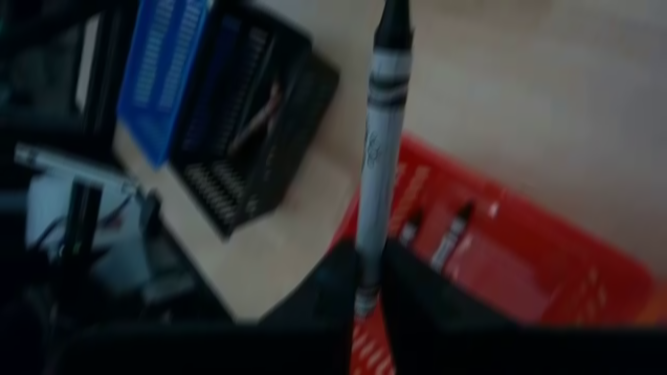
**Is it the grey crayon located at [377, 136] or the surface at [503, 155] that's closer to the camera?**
grey crayon located at [377, 136]

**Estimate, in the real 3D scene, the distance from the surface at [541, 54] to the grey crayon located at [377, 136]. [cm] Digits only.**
14.2

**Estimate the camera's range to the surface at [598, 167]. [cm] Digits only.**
15.5

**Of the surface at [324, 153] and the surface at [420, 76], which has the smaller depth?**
surface at [420, 76]

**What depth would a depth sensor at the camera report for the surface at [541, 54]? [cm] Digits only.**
16.8

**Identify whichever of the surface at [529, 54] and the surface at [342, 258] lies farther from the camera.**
surface at [529, 54]

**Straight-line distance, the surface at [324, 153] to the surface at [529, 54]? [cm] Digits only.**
14.4

